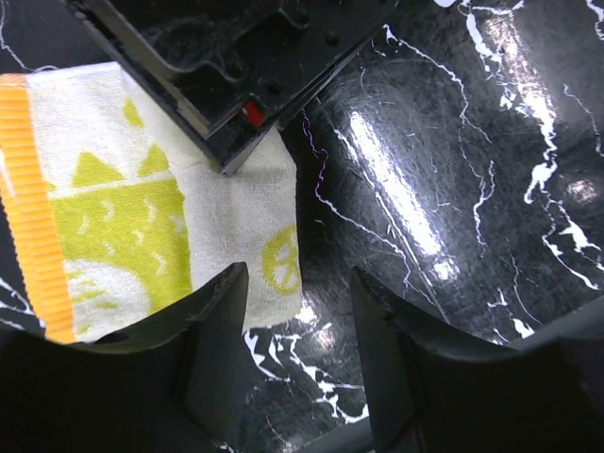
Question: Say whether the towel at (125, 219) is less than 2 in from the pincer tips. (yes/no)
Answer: no

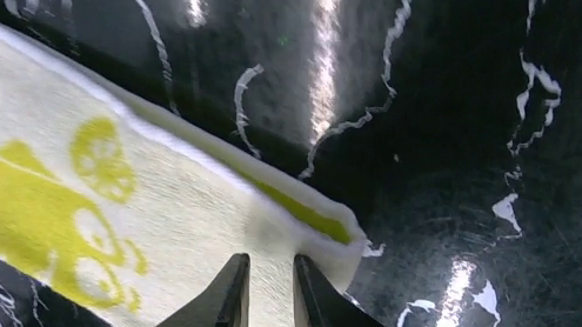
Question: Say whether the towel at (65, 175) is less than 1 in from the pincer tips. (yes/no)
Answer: no

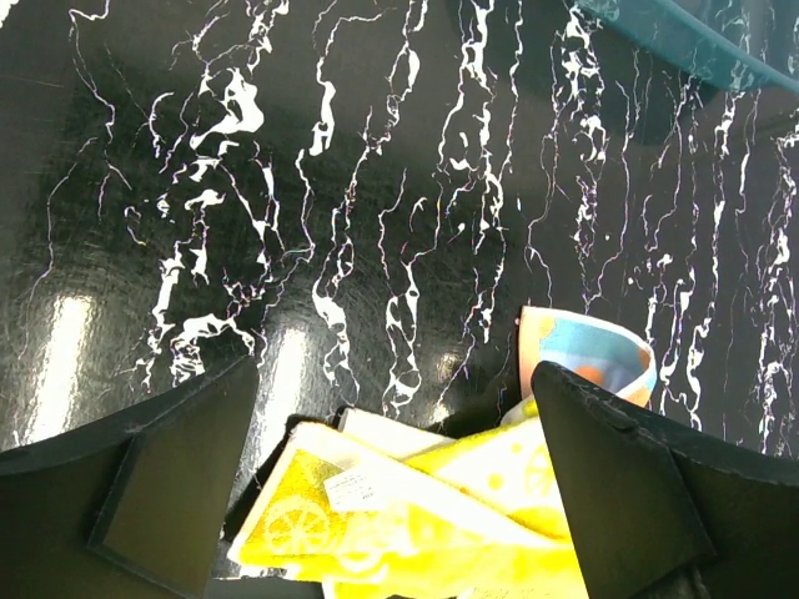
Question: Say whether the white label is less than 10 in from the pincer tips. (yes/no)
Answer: yes

